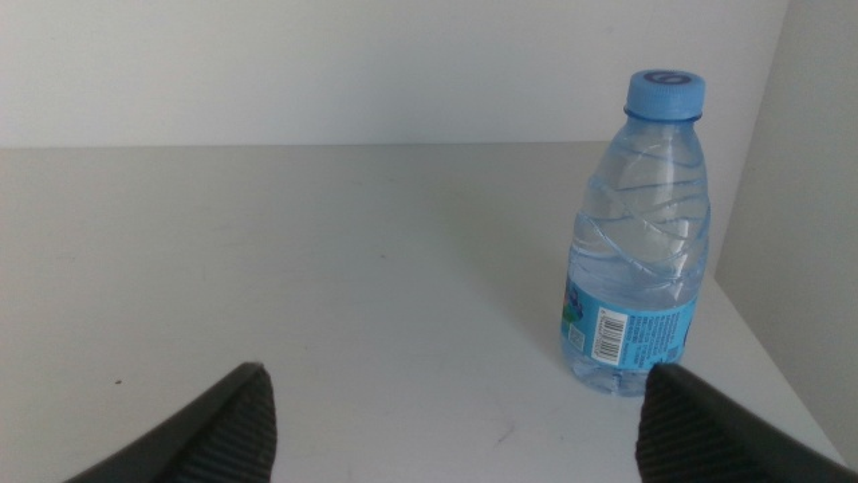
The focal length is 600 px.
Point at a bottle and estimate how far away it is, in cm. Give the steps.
Location: (638, 250)
Edges: (613, 394), (670, 70)
Span in pixels = sqrt((670 - 613)^2 + (394 - 70)^2) = 329 px
Real span ≈ 16.3 cm
Depth = focal length * real span / span in pixels = 600 * 16.3 / 329 = 29.7 cm
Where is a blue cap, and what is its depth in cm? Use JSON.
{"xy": [665, 91], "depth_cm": 24.6}
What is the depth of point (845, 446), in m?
0.483
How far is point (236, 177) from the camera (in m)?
0.581
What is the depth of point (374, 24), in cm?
56.4
